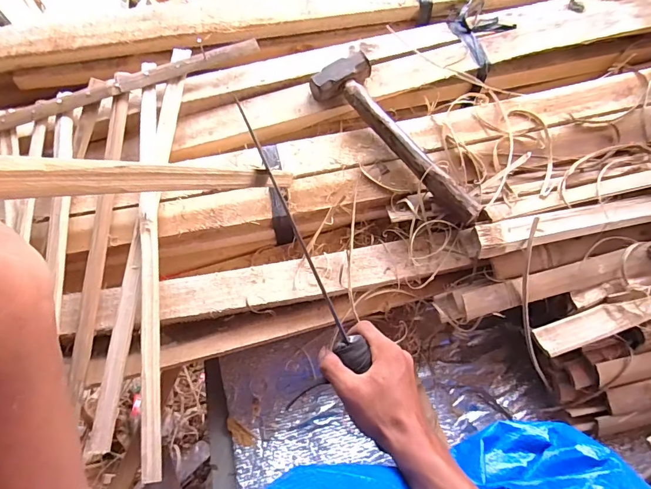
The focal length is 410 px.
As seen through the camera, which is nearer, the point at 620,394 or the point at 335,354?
the point at 335,354

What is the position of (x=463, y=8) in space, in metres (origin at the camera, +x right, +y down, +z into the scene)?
(0.197, -0.336, 0.579)

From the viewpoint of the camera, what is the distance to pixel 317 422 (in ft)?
1.757

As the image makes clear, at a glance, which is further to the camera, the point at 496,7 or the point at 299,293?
the point at 496,7

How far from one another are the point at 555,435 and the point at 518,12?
22.32 inches

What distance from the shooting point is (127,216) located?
50.5cm

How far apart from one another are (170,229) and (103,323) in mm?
136

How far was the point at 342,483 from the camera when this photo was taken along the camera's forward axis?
0.930ft

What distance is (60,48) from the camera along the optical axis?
0.555 meters

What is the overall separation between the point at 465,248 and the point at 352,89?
0.801ft

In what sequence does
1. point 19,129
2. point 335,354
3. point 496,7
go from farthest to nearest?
point 496,7, point 19,129, point 335,354

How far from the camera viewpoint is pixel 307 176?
51.8 centimetres

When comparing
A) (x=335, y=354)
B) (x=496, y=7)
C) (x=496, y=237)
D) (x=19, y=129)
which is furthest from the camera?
(x=496, y=7)

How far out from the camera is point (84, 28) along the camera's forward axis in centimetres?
56.2

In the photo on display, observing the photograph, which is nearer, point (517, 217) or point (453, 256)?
point (517, 217)

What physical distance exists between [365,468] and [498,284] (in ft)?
0.836

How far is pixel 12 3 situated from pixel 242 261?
55.04 inches

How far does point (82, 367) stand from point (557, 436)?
1.659 ft

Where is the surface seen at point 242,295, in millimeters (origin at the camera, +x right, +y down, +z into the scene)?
(-100, 63, 494)

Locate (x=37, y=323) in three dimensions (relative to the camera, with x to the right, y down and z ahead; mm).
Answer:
(-108, 30, 152)

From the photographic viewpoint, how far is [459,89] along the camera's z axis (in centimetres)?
59.3

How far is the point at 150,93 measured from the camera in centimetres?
52.6

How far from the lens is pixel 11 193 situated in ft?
0.589
